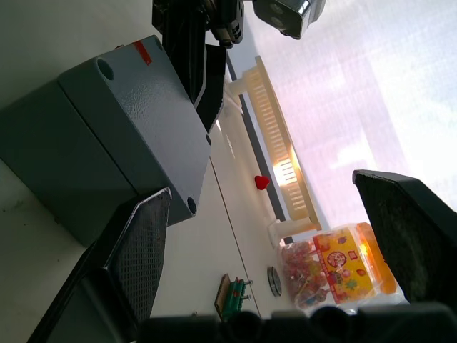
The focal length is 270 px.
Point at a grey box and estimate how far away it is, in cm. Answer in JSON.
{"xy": [111, 132], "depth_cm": 9.3}
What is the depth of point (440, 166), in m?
0.647
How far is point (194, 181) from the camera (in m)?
0.126
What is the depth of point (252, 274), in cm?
33.0
